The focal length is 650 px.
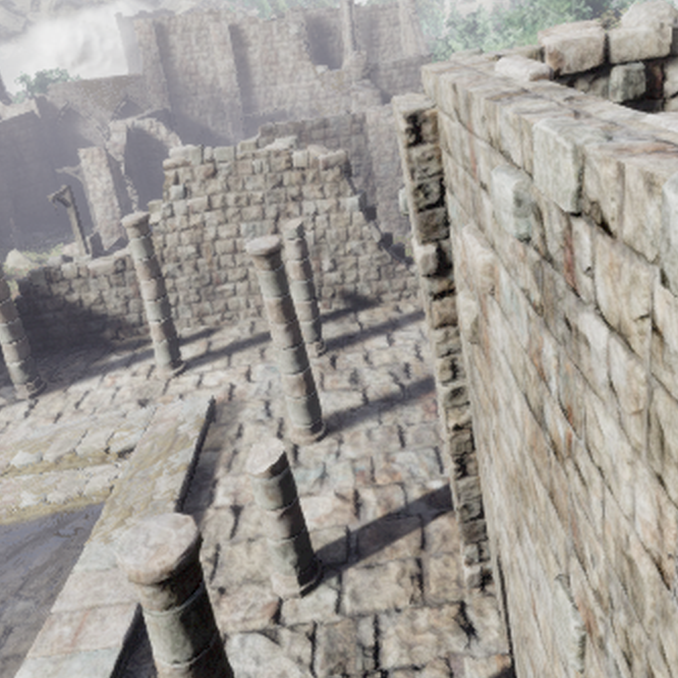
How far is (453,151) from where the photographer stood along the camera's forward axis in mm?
5865

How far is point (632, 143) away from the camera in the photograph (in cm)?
258

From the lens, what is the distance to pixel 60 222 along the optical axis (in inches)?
1866

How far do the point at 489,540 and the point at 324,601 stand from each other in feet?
8.31

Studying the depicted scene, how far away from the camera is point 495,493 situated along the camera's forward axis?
6614mm

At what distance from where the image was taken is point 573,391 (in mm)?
3415

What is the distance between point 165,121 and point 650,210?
46.8 meters

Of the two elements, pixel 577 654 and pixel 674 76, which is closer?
pixel 577 654

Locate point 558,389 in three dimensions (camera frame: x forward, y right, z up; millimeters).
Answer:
(3682, 1253, -274)

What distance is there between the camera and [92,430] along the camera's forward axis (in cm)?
1413

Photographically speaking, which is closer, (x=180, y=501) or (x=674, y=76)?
(x=674, y=76)

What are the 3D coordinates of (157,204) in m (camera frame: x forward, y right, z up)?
(17.62, -4.84, 3.70)

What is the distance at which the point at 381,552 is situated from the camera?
10.2 meters

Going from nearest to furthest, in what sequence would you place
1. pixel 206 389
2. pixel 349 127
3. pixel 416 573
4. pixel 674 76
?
pixel 674 76, pixel 416 573, pixel 206 389, pixel 349 127

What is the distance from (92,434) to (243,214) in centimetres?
662

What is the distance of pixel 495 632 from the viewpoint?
28.6ft

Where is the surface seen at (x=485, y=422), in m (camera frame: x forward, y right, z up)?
(6.56, 1.47, -0.80)

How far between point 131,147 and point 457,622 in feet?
113

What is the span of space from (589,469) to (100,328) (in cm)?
1731

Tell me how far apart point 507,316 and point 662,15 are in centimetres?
418

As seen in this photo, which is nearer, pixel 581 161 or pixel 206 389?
pixel 581 161

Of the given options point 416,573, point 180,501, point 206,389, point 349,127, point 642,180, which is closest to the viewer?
point 642,180

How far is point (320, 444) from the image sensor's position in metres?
12.8
